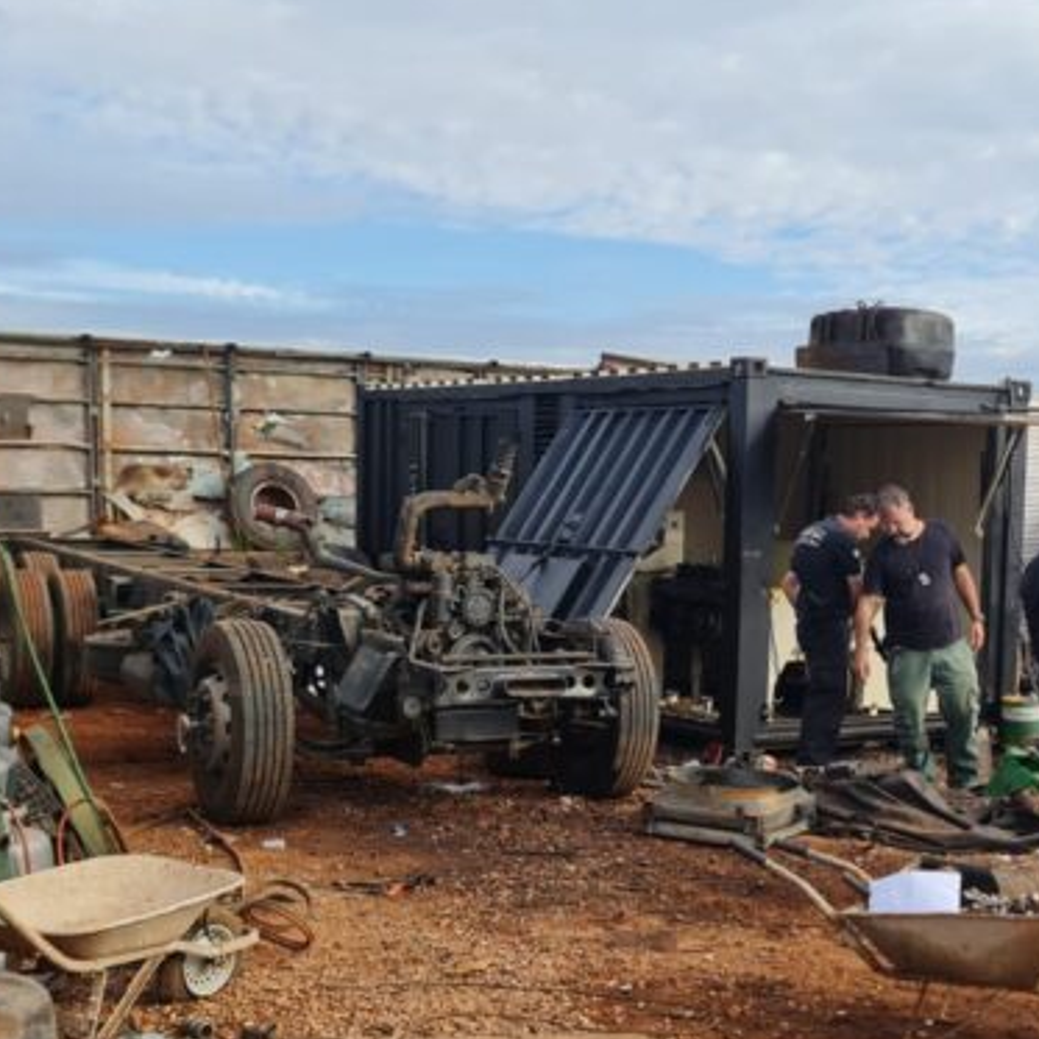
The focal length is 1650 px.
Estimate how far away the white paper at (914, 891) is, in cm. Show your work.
Opposite edges: (867, 891), (962, 891)
Physical size ≈ 29.6 cm
Size in the image = 962 - 867 = 95 px
Distance from the camera = focal length · physical size / size in the image = 1650 · 29.6 / 95 = 514.1 cm
